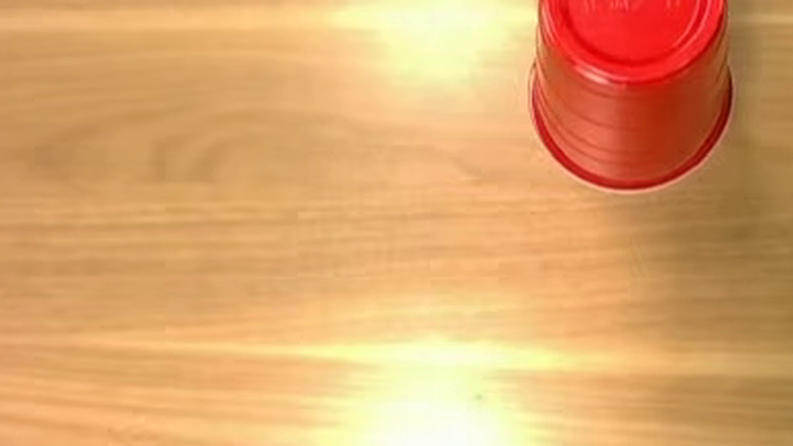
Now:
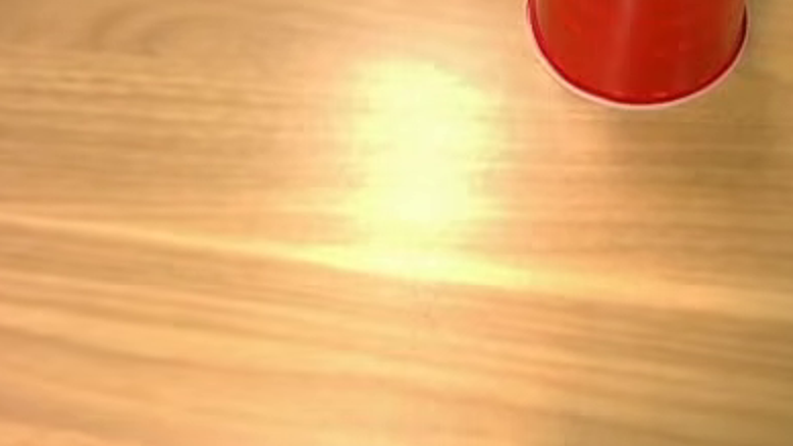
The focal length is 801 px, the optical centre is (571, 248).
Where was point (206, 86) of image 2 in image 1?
[262, 206]
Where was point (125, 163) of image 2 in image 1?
[211, 286]
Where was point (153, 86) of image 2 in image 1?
[218, 211]
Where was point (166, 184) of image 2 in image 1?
[247, 301]
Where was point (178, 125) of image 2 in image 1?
[246, 246]
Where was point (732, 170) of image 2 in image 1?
[723, 242]
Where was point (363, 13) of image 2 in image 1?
[383, 117]
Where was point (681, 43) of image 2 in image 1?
[668, 151]
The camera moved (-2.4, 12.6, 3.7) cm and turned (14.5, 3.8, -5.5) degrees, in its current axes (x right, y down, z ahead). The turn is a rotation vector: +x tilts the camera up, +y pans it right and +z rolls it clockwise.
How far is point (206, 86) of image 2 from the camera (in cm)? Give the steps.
In image 1: (262, 206)
Lens distortion: small
Without the rotation = (262, 206) rotated by (-14.5, -3.8, 5.5) degrees = (190, 379)
Disparity in y = 379 − 86 = 293 px
Pixels from centre = 379 − 248 = 131 px
Depth = (focal length × move down − pixels from centre × move ahead) / disparity = (801 × 12.6 − 131 × 3.7) / 293 = (10092.6 − 484.7) / 293 = 9607.9 / 293 = 32.8 cm
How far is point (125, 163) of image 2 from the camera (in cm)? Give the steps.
In image 1: (211, 286)
Lens distortion: small
Without the rotation = (211, 286) rotated by (-14.5, -3.8, 5.5) degrees = (116, 460)
Disparity in y = 460 − 163 = 297 px
Pixels from centre = 460 − 248 = 212 px
Depth = (focal length × move down − pixels from centre × move ahead) / disparity = (801 × 12.6 − 212 × 3.7) / 297 = (10092.6 − 784.4) / 297 = 9308.2 / 297 = 31.3 cm
